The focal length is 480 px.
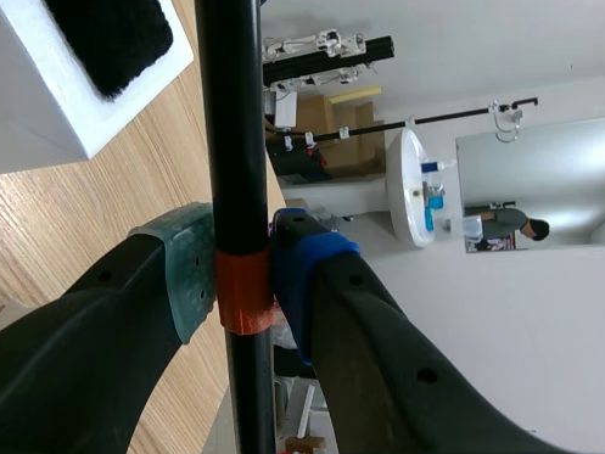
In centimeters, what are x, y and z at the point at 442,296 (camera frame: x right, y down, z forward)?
(69.2, 34.3, 239.5)

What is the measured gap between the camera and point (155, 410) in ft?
1.390

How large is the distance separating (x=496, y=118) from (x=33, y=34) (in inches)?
95.04

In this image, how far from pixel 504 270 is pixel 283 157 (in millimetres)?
1205

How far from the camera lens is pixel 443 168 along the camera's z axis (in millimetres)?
2428

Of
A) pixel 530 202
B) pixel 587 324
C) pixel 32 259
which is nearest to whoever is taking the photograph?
pixel 32 259

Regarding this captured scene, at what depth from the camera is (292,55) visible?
1877 mm

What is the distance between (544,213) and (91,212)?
2.337 metres

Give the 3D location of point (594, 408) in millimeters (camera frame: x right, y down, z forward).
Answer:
(1268, 787, 2111)

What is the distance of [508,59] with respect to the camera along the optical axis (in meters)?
2.134

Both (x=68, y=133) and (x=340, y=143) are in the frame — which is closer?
(x=68, y=133)

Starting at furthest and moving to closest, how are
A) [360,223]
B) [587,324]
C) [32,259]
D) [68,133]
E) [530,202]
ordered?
1. [360,223]
2. [530,202]
3. [587,324]
4. [32,259]
5. [68,133]

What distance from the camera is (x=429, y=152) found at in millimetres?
2521

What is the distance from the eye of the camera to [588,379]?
2133 millimetres

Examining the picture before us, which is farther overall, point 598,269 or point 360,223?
point 360,223

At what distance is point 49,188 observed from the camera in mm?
329

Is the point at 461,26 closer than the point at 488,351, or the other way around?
the point at 461,26

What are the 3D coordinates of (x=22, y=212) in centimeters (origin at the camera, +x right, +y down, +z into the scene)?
(-18.6, -1.0, 30.9)

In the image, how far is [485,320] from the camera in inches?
90.97

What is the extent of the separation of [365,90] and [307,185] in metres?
0.566

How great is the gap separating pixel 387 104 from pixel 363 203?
1.968ft

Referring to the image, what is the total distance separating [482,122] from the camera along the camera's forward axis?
244.6cm

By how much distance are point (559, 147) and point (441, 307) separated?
3.159ft
